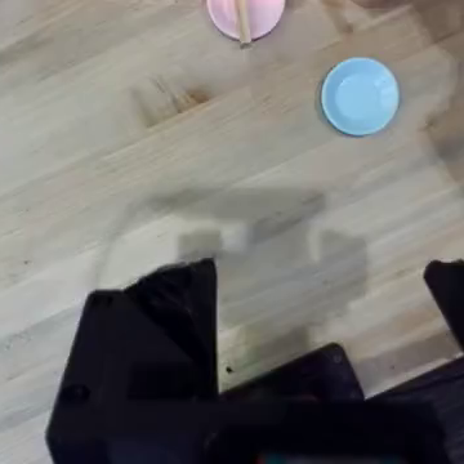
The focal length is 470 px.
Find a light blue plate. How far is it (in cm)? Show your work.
Position in the image: (361, 89)
Edge pixels: (321, 97), (398, 97)
Size in the image = 398 - 321 = 77 px
Actual size ≈ 7.9 cm
Distance from the camera = focal length * actual size / size in the image = 470 * 7.9 / 77 = 48.2 cm
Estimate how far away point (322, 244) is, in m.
0.498
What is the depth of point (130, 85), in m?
0.491
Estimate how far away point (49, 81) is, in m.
0.491
